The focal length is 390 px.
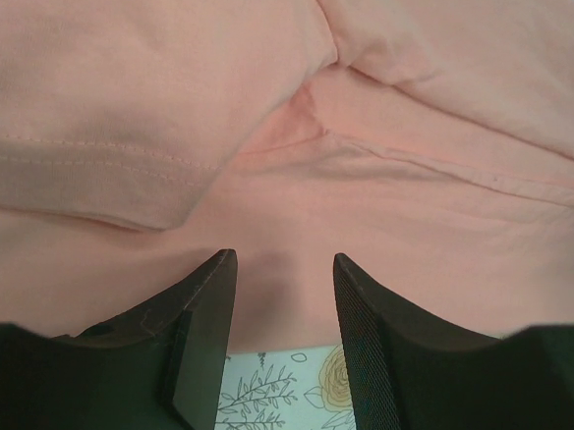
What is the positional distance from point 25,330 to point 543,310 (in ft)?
1.088

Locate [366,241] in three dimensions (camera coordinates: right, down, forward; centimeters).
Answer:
(4.0, 1.3, 19.7)

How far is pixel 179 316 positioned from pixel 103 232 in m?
0.072

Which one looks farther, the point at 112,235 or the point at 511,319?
the point at 511,319

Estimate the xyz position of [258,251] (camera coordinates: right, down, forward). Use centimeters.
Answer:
(-1.3, 1.6, 16.7)

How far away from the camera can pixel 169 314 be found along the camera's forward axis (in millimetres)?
84

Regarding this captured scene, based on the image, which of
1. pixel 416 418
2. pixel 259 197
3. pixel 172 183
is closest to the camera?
pixel 416 418

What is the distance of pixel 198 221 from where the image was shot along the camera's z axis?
0.153 meters

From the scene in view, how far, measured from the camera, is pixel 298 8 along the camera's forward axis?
0.497 ft

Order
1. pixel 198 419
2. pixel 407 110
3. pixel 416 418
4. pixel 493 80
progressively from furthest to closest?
pixel 493 80 > pixel 407 110 > pixel 198 419 > pixel 416 418

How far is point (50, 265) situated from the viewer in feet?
0.433

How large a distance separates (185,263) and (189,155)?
4.6 cm

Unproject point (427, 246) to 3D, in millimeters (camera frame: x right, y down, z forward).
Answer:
(79, 18, 218)

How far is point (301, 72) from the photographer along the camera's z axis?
154 millimetres

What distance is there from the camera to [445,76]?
20.5 cm

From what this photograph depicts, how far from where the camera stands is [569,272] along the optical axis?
0.973 ft

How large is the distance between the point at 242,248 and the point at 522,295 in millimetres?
214

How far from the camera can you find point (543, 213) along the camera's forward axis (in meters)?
0.269

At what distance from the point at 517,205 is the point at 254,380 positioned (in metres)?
0.203

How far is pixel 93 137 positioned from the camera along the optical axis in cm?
11.8

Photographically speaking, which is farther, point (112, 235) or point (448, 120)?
point (448, 120)

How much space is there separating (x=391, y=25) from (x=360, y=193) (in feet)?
0.263

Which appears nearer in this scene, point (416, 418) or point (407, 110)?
point (416, 418)
